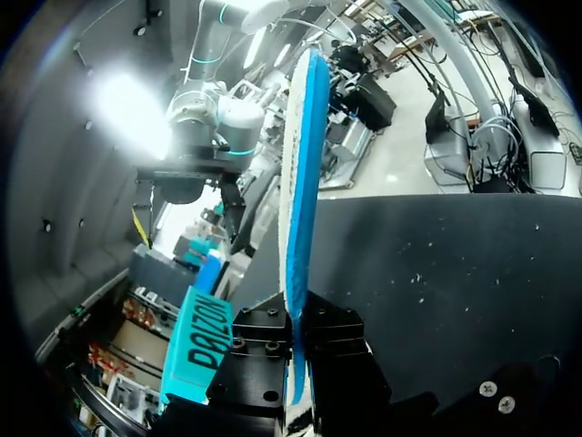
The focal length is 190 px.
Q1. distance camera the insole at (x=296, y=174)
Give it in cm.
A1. ~6.6cm

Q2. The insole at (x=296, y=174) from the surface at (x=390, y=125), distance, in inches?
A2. ~85.1in

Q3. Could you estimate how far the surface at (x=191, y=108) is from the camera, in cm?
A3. ~21.9cm

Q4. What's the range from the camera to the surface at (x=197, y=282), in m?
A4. ~1.251m

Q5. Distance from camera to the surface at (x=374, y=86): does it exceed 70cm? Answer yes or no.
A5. yes

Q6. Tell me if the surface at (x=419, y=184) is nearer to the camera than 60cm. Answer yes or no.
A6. no

